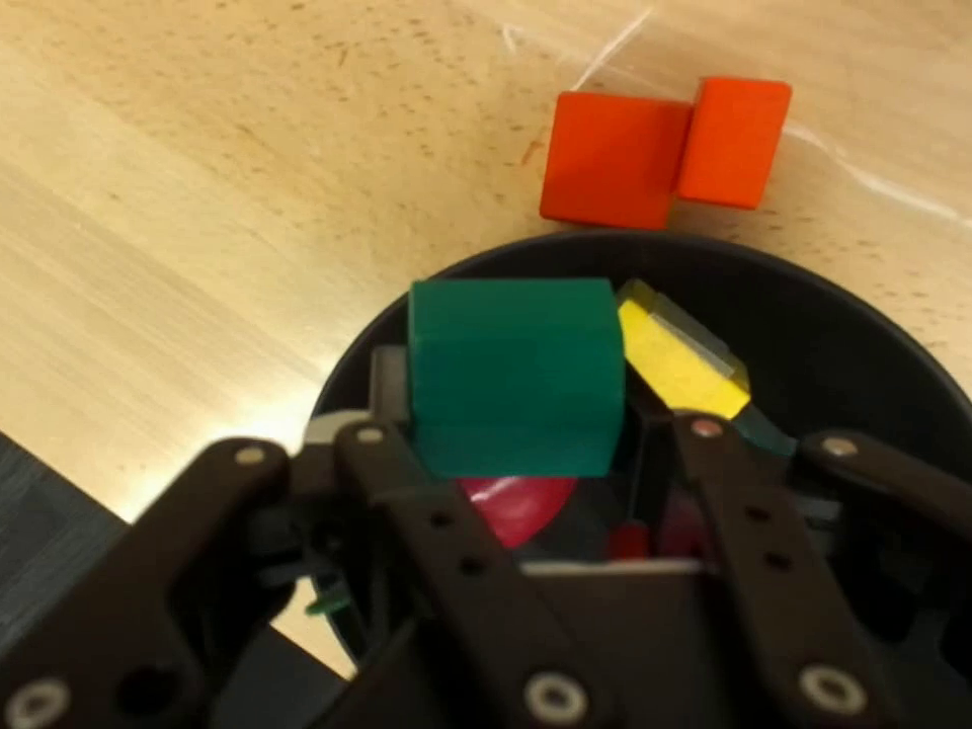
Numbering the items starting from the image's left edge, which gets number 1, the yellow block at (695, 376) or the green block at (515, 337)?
the green block
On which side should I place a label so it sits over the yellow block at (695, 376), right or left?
right
